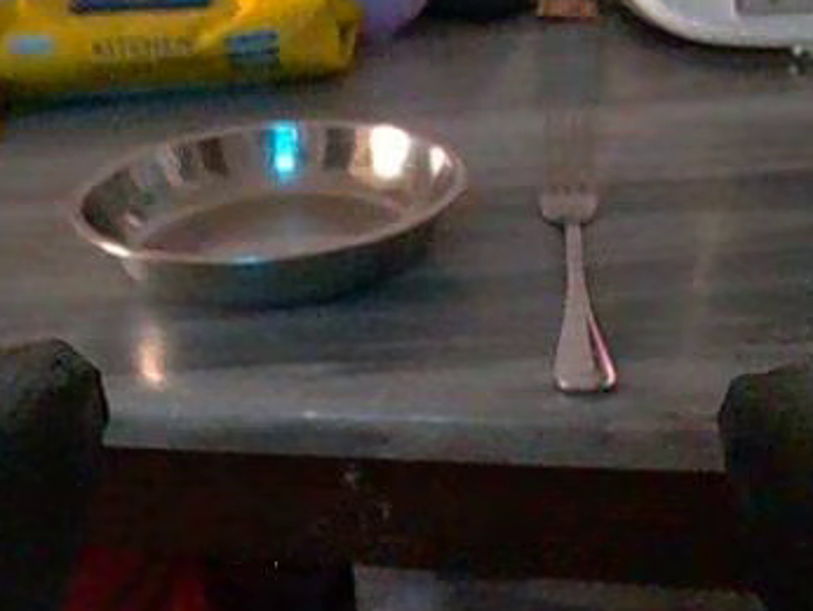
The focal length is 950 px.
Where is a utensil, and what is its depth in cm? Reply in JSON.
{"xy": [283, 212], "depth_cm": 38.5}
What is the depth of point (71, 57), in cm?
58.3
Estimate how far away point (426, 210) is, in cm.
32.7
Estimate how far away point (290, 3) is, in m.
0.575
